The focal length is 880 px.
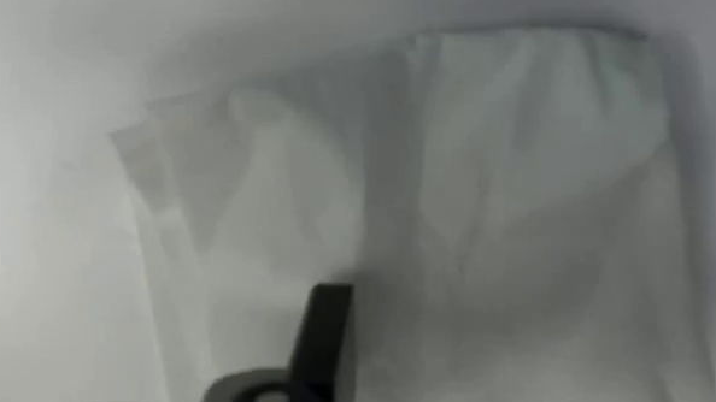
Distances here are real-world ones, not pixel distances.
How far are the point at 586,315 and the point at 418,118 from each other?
55 mm

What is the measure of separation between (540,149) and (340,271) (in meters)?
0.05

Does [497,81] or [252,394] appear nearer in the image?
[252,394]

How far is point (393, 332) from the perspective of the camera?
0.19 meters

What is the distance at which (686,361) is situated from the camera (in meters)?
0.19

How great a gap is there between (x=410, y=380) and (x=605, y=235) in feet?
0.17

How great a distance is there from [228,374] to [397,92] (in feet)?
0.23

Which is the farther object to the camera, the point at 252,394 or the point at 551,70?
the point at 551,70

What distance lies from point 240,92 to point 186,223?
0.097 ft

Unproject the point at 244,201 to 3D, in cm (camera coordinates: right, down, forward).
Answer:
(-2.3, 0.0, 18.6)

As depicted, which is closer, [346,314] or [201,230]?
[346,314]

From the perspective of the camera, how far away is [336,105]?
0.605ft

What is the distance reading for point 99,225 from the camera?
18.6 cm

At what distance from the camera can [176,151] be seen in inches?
7.29

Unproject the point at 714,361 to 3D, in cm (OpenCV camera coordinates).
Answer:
(7.8, 3.5, 18.8)

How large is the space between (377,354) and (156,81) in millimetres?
73

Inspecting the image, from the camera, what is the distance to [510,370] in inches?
7.35

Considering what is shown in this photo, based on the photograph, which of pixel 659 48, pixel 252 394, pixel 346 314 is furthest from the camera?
pixel 659 48

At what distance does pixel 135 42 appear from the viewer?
184 millimetres

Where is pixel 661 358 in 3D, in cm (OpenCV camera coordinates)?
(6.5, 3.4, 18.6)

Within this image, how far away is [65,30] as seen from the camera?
18.4 centimetres

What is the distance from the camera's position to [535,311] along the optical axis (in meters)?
0.19

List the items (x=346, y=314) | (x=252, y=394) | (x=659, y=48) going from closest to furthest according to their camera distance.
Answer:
(x=252, y=394) → (x=346, y=314) → (x=659, y=48)
